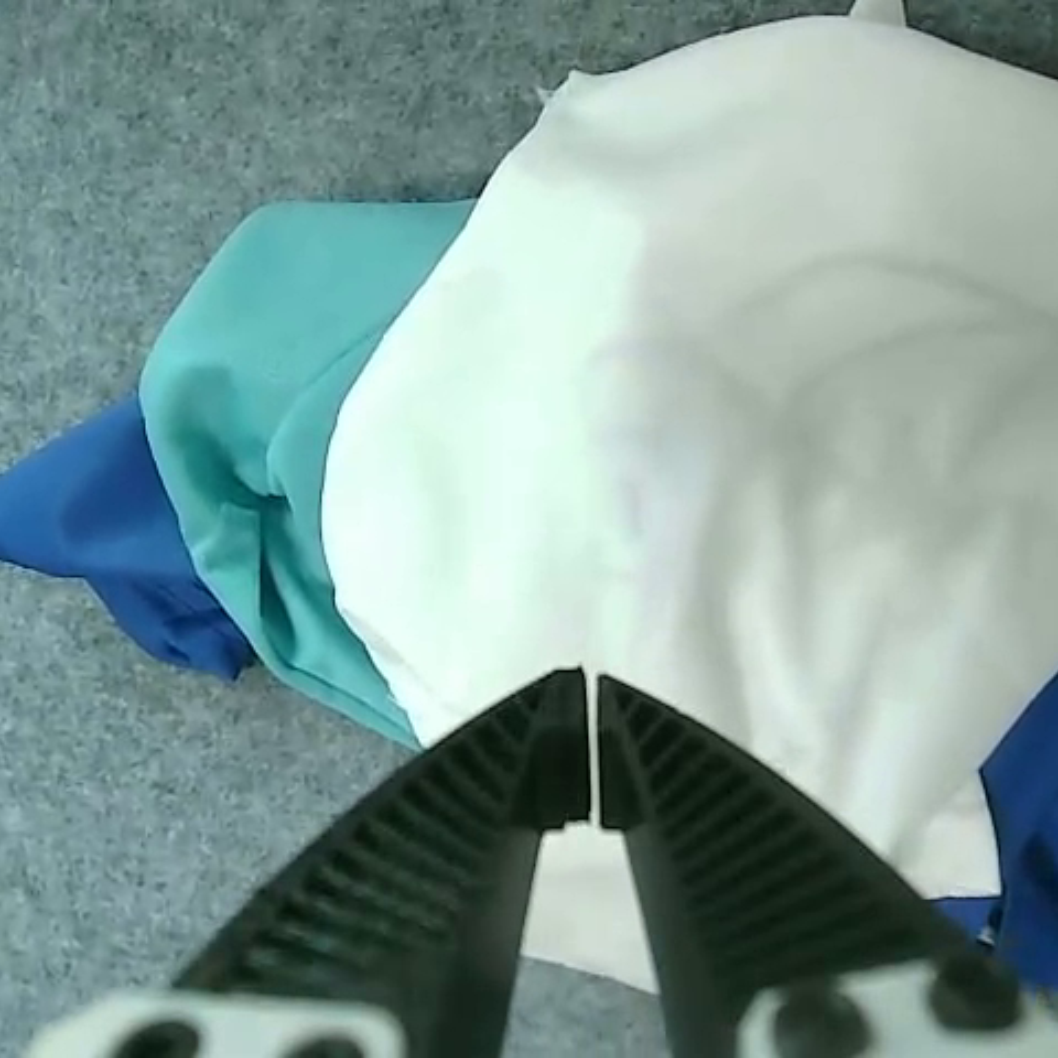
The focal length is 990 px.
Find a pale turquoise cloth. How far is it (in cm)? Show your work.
Location: (254, 364)
Edge pixels: (267, 665), (314, 204)
Apparent size = sqrt((314 - 267)^2 + (665 - 204)^2) = 463 px
True size ≈ 11.5 cm
Depth = focal length * true size / apparent size = 990 * 11.5 / 463 = 24.6 cm
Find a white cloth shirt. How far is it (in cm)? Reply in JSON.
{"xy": [816, 373], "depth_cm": 19.7}
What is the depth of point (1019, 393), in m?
0.20
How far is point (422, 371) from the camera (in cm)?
21.2
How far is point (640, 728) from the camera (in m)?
0.12
